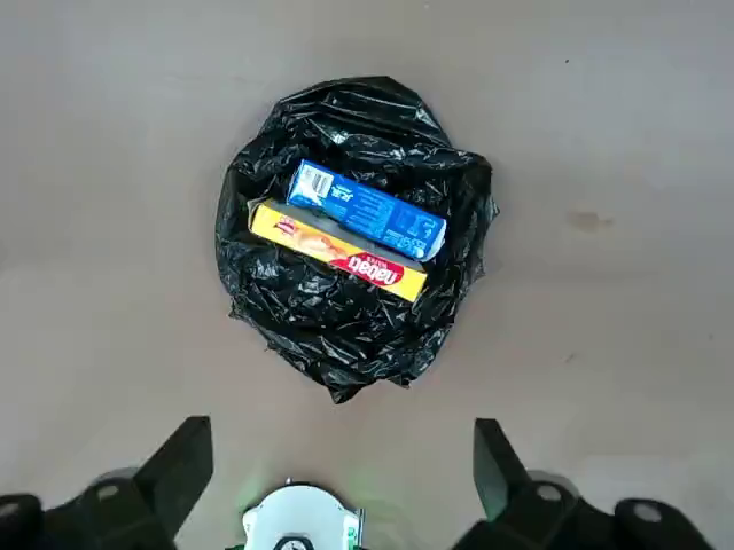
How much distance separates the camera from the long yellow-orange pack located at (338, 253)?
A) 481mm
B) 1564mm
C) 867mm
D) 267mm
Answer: A)
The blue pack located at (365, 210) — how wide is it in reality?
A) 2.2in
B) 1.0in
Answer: A)
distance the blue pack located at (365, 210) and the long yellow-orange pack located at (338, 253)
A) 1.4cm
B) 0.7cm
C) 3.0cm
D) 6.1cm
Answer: D)
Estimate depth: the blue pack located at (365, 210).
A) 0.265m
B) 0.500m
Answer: B)
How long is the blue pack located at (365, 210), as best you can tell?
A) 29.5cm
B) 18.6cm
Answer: B)
